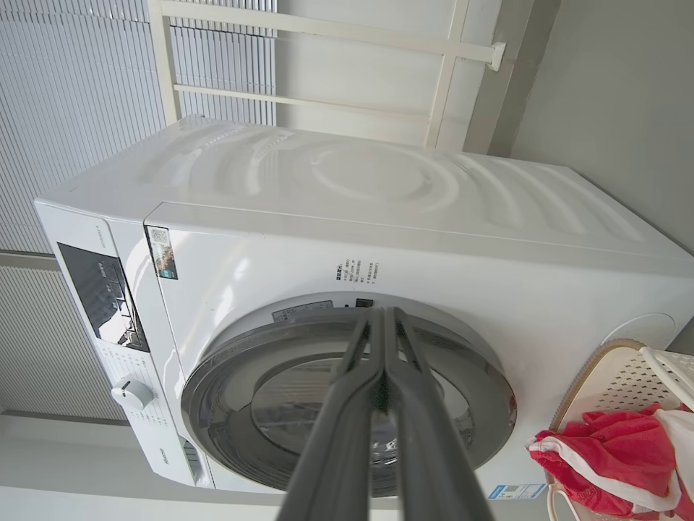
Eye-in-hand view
Judge whether the spot at pixel (x=533, y=124) lies more than 200 cm away from the camera. -> no
Which object, the spot at pixel (x=461, y=122) or the spot at pixel (x=189, y=251), has more distance to the camera? Reply in plain English. -> I think the spot at pixel (x=461, y=122).
Point to a slatted wall. -> (x=19, y=108)
